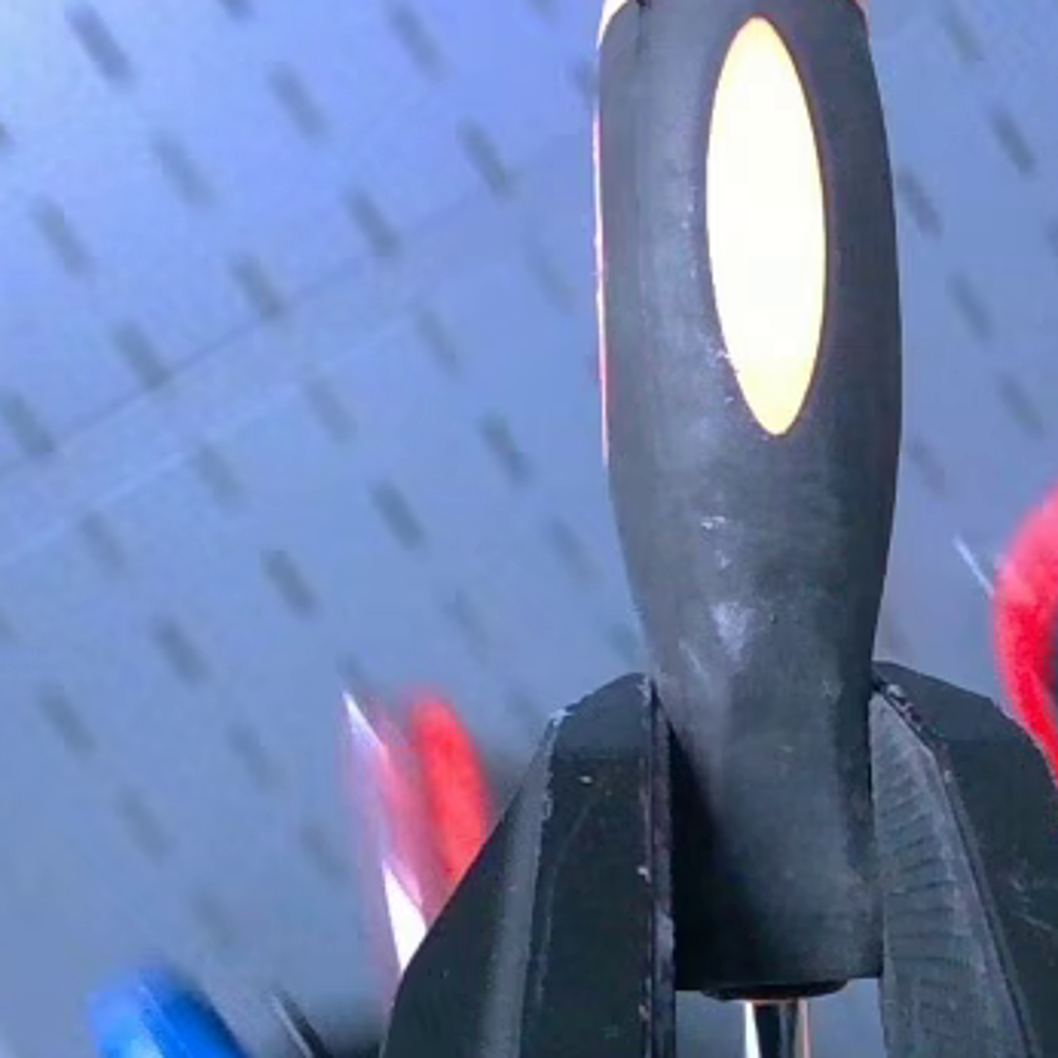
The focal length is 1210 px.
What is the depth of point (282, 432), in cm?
25.1
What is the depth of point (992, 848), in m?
0.07
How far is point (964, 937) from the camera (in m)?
0.07
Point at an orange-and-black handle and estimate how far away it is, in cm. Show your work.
Location: (750, 325)
Edges: (606, 450), (897, 441)
Apparent size = √((897 - 606)² + (450 - 441)²) = 291 px
True size ≈ 2.4 cm
Distance from the camera = focal length × true size / apparent size = 1210 × 2.4 / 291 = 10.0 cm
